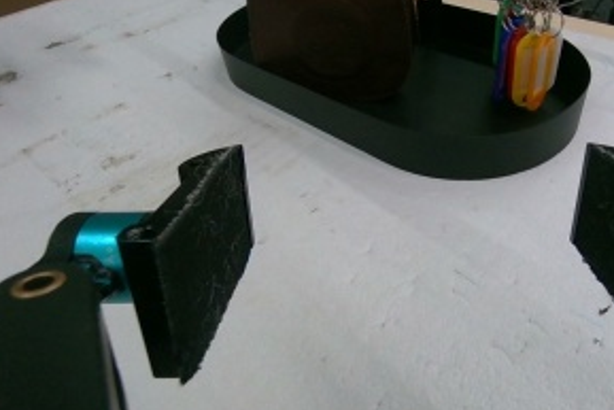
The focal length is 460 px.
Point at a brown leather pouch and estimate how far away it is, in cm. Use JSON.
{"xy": [330, 13], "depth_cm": 28.5}
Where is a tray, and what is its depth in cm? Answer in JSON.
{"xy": [430, 139], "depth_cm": 24.4}
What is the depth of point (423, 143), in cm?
24.8
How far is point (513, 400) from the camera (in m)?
0.168
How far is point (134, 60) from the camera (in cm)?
41.2
